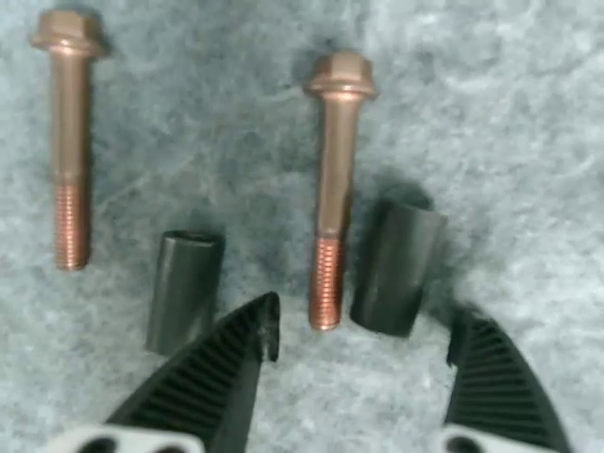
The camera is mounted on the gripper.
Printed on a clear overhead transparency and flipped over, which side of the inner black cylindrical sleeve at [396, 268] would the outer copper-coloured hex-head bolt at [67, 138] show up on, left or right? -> Right.
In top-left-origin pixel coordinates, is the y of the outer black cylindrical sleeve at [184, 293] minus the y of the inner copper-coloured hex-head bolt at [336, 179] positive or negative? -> Positive.
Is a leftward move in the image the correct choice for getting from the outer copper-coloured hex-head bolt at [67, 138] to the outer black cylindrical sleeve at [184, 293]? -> No.
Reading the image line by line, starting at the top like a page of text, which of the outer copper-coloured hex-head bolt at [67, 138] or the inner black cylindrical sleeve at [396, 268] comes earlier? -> The outer copper-coloured hex-head bolt.
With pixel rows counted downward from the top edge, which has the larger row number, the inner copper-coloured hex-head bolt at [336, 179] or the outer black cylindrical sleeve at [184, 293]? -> The outer black cylindrical sleeve.
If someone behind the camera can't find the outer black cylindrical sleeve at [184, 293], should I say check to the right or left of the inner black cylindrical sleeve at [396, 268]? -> Left.
